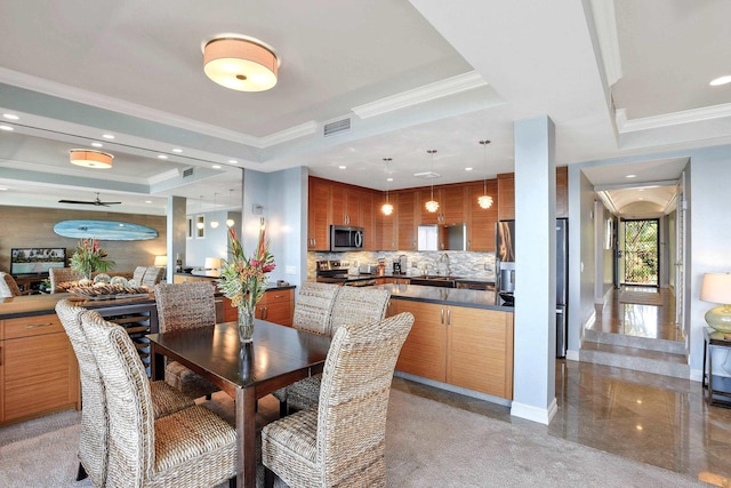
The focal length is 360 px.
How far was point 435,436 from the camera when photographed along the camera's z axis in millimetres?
2594

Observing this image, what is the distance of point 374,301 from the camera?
2.58 m

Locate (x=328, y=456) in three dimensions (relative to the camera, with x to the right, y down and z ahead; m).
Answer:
(-0.16, 0.93, 1.57)

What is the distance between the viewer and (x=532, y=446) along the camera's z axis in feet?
8.17

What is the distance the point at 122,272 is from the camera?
30.7ft

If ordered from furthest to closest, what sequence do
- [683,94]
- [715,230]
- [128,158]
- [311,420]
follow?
[128,158] → [715,230] → [683,94] → [311,420]

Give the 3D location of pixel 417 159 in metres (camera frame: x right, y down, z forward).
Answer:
(0.65, -1.06, 4.46)

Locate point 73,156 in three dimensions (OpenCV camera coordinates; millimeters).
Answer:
(-3677, -1108, 4496)

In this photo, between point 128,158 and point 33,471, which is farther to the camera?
point 128,158

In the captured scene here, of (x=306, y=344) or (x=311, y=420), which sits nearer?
(x=311, y=420)

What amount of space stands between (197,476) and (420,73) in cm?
287

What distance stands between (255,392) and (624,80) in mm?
3443

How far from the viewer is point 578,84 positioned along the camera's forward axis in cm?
231

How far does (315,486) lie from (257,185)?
13.9 feet

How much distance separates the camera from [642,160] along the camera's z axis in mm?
4141

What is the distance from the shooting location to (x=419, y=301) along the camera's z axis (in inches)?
140

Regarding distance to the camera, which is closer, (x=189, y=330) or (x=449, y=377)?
(x=189, y=330)

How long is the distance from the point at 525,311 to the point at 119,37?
3.51 meters

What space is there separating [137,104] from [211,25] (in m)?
1.70

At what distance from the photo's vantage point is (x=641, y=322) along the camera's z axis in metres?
5.71

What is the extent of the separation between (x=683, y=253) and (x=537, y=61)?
405 cm

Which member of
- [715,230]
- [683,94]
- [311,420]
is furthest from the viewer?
[715,230]

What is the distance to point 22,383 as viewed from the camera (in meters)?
2.70
